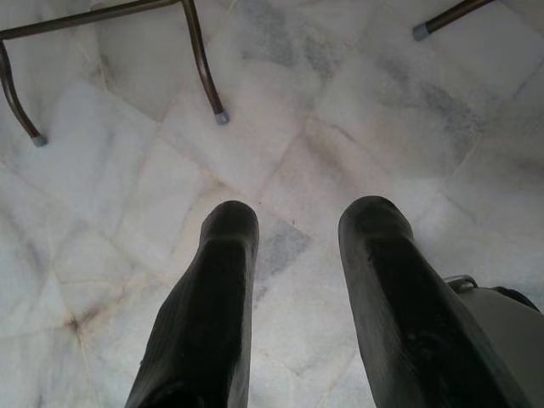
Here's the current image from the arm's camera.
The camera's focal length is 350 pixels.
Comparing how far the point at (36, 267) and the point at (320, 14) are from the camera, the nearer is the point at (320, 14).
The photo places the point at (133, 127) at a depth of 74.4cm.
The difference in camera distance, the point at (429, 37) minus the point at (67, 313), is -18.2cm.
